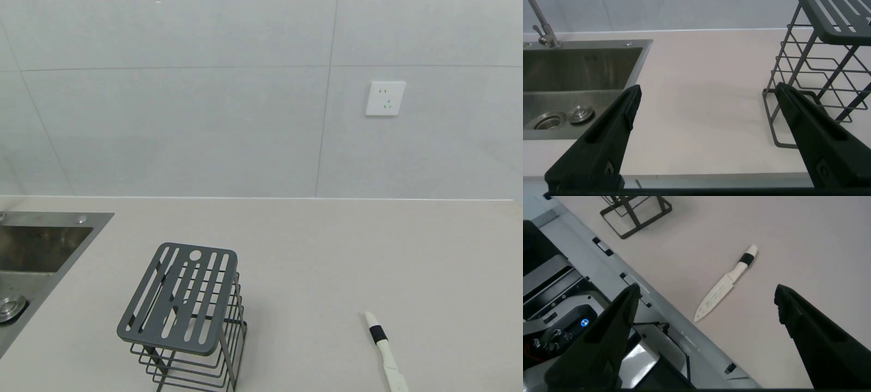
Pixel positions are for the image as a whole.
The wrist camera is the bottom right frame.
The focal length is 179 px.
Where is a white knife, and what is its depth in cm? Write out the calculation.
Location: (727, 285)
Edge pixels: (693, 319), (757, 249)
Apparent span = √((757 - 693)² + (319 - 249)²) = 95 px
True span ≈ 16.9 cm
Depth = focal length × true span / apparent span = 179 × 16.9 / 95 = 31.8 cm
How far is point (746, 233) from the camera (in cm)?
34.7
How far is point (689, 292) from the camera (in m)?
0.32
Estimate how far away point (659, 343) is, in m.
0.89
